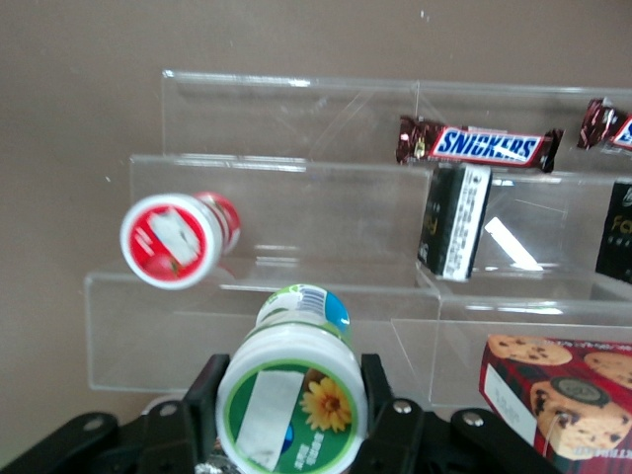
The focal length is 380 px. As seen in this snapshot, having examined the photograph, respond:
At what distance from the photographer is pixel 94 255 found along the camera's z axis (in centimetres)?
39.4

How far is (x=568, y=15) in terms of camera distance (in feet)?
1.184

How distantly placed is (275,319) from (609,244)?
0.275m

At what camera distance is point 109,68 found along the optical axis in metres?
0.367

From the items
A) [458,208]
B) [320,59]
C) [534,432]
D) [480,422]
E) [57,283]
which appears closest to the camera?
[480,422]

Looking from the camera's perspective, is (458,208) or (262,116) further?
(262,116)

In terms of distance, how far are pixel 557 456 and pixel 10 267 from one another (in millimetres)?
493

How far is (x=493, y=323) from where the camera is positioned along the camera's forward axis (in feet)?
0.821

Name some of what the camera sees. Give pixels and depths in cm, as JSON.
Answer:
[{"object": "red-lidded bottle", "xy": [172, 241], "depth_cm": 21.7}, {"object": "green gum", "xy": [299, 313], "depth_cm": 16.1}]

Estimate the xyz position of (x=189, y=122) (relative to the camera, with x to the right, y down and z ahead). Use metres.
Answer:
(-0.130, -0.113, 0.374)

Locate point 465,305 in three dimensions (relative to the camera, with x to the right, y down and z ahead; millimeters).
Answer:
(95, 45, 249)

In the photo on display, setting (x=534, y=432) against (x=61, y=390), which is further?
(x=61, y=390)

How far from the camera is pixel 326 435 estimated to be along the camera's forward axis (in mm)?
131

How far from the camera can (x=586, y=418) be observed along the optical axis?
167 mm

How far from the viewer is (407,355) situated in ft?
0.853

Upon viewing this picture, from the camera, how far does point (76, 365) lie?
0.411m

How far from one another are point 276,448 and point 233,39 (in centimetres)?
35.8

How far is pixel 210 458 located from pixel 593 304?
339mm
